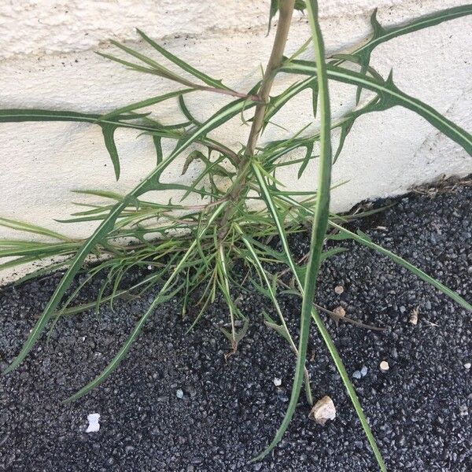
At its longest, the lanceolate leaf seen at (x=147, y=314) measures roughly 6.7 inches.
